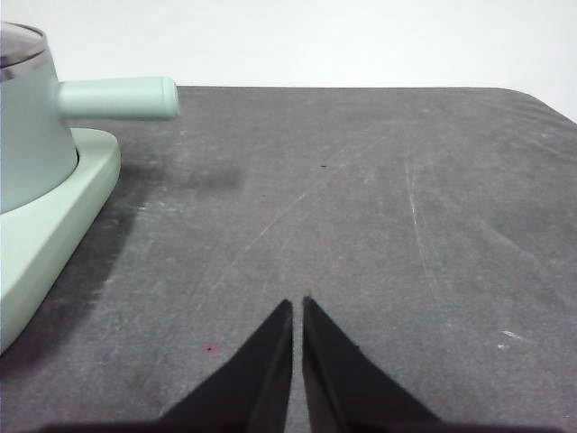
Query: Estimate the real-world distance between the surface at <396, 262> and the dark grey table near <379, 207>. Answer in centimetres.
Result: 7.9 centimetres
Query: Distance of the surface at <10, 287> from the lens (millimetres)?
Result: 213 millimetres
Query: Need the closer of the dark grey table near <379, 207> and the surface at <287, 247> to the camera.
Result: the surface at <287, 247>
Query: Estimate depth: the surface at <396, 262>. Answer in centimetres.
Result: 31.9 centimetres
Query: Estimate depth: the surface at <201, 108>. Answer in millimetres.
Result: 598 millimetres
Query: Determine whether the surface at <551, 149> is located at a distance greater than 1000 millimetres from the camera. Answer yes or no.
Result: no
